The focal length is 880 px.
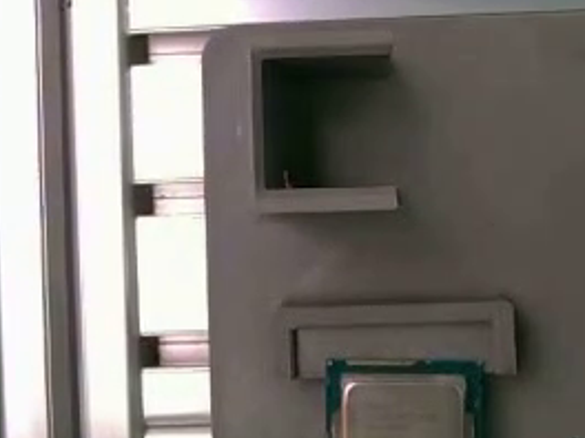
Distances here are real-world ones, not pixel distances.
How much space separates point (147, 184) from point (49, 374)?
0.057 metres

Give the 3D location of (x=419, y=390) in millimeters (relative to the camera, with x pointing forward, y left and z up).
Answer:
(212, -31, -41)

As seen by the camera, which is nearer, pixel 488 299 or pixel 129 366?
pixel 488 299

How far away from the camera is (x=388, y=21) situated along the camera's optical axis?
0.741 feet

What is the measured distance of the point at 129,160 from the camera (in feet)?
0.779

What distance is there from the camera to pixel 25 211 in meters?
0.238

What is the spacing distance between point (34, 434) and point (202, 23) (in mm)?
118

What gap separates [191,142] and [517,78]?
0.087 meters

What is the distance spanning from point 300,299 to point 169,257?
0.122 feet

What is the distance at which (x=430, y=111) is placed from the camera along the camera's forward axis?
22.4cm

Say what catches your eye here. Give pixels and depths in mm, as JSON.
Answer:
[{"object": "grey moulded tray", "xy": [575, 270], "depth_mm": 222}, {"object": "cpu", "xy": [402, 436], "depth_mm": 213}]

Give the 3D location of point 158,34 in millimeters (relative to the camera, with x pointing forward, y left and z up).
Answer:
(236, 36, 50)

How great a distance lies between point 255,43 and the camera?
0.189 metres

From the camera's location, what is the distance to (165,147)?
236mm

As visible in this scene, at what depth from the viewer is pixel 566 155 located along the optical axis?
22.0 centimetres

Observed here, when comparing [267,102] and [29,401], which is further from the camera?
[29,401]

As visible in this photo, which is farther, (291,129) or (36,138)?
(36,138)

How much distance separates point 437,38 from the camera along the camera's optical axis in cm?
22.3
